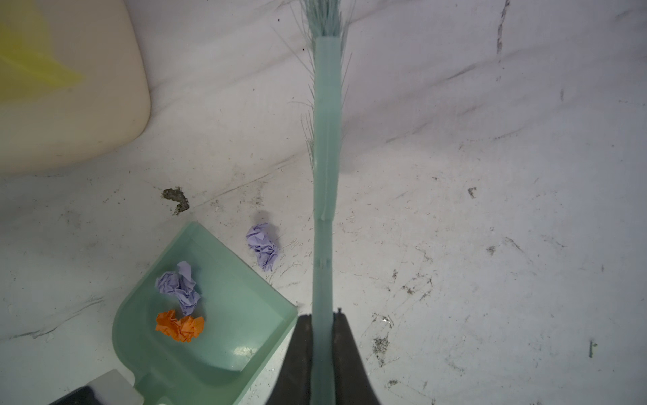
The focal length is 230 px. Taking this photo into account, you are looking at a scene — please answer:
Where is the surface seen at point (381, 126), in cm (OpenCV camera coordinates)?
(6.2, -6.5, 22.9)

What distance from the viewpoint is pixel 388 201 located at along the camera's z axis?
22.8cm

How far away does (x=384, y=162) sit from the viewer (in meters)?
0.23

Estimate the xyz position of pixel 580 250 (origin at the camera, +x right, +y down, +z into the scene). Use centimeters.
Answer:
(24.9, 4.9, 21.6)

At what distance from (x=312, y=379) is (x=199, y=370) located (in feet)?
0.76

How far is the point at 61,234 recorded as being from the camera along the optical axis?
0.821 ft

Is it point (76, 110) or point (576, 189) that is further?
point (576, 189)

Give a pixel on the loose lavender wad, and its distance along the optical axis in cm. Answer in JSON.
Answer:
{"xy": [262, 247], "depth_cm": 23.6}

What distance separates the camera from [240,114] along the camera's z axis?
23.8cm

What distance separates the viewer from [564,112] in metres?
0.22

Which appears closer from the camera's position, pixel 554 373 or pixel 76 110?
pixel 76 110

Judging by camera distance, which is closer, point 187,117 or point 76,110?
point 76,110

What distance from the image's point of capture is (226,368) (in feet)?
0.78

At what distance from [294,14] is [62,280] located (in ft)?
1.21

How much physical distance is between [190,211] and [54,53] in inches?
5.70

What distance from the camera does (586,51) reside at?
21.7 cm

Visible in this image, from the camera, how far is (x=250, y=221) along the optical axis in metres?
0.24

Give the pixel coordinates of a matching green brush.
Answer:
(327,140)

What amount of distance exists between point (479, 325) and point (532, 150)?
0.17 metres
